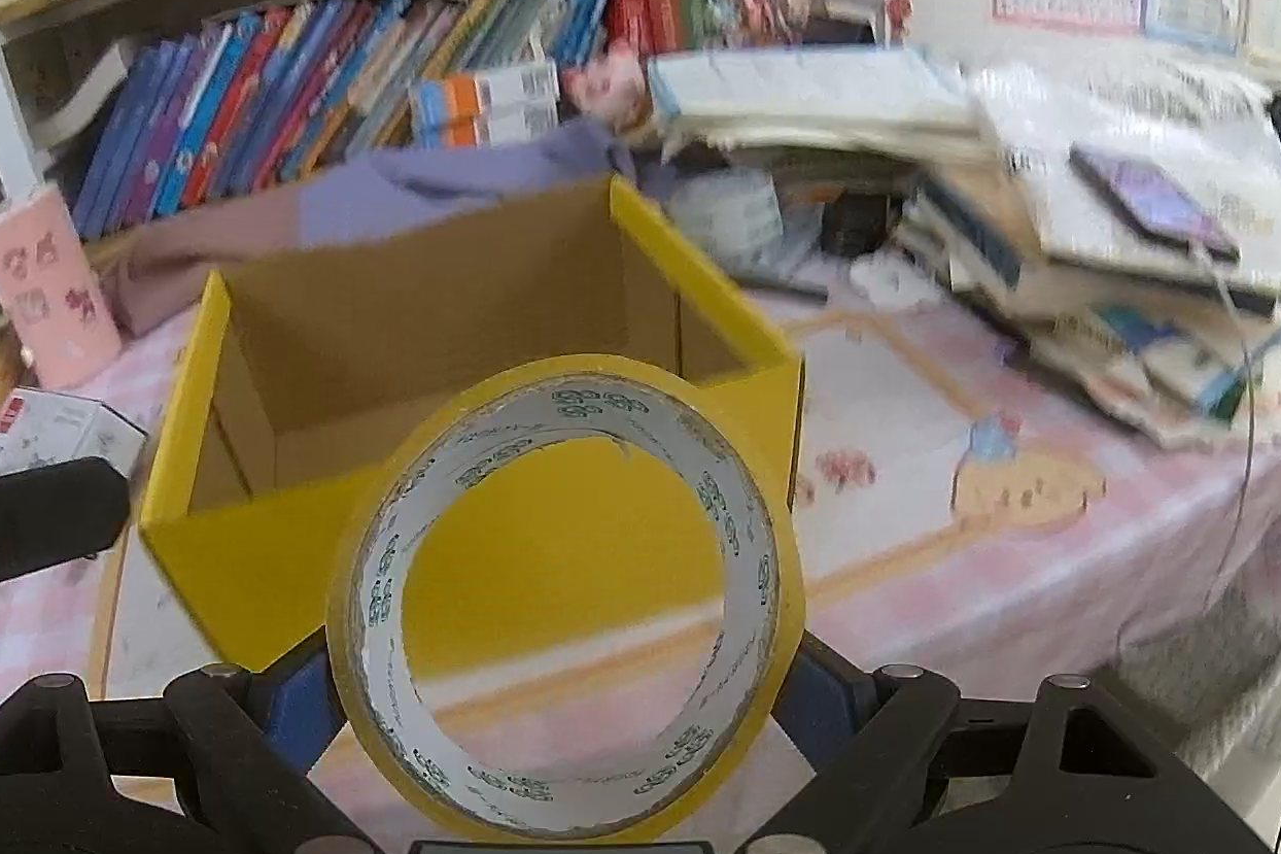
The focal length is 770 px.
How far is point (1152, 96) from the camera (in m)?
0.924
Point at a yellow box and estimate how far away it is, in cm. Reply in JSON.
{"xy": [317, 355], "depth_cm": 43.5}
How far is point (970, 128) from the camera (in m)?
0.525
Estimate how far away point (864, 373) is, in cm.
44.4
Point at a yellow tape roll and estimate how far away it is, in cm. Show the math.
Location: (534, 407)
Edge pixels: (375, 762), (751, 463)
Apparent size = √((751 − 375)² + (762 − 463)²) = 480 px
Actual size ≈ 7.6 cm
Distance from the camera = focal length × actual size / apparent size = 770 × 7.6 / 480 = 12.2 cm
